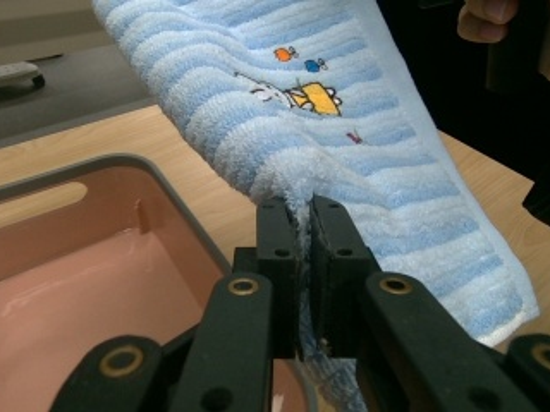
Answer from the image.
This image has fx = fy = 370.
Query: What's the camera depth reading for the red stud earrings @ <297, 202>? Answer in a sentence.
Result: No red stud earrings in view, so I can't say.
Query: Give me the direct distance from the towel @ <342, 129> to the point at <141, 193>. Answer in a sentence.
Result: My estimate is 221 millimetres.
